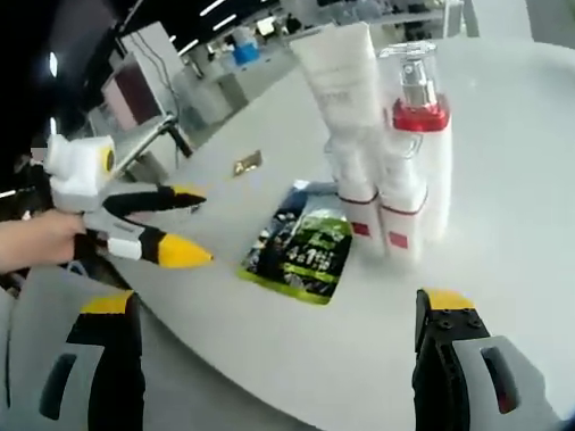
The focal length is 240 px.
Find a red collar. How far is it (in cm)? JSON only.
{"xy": [422, 117], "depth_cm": 12.0}
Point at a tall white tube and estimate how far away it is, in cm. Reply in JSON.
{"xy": [339, 75], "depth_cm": 14.1}
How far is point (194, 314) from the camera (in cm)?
24.1
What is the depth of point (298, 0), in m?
3.460
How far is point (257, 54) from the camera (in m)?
2.871
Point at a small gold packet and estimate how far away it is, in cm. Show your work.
Pixel: (248, 163)
Edge pixels: (232, 171), (261, 156)
Apparent size = √((261 - 232)² + (171 - 156)²) = 33 px
Actual size ≈ 6.7 cm
Distance from the camera = focal length × actual size / apparent size = 240 × 6.7 / 33 = 48.7 cm
